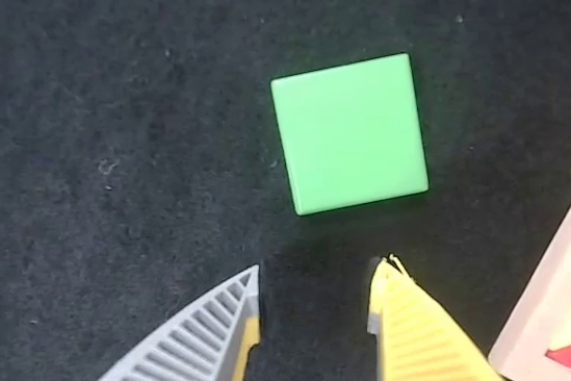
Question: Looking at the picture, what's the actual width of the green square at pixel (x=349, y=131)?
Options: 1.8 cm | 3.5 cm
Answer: 3.5 cm

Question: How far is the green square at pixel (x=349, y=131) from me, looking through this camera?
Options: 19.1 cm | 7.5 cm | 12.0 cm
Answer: 12.0 cm

